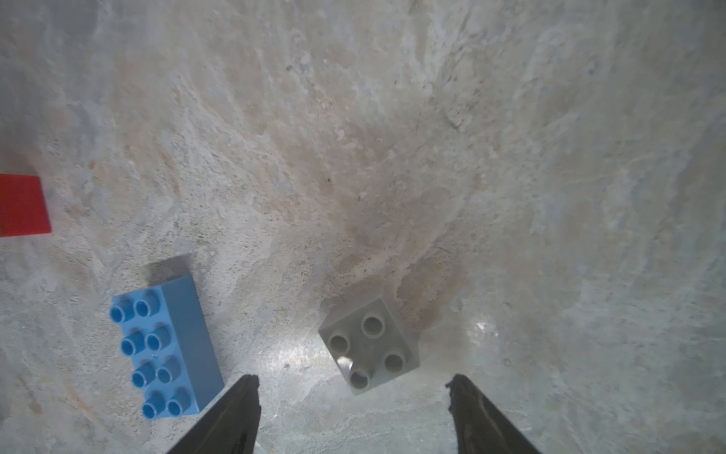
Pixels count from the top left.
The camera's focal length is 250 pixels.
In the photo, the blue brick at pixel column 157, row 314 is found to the left of the gripper.
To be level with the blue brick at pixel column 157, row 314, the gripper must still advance 33 mm.
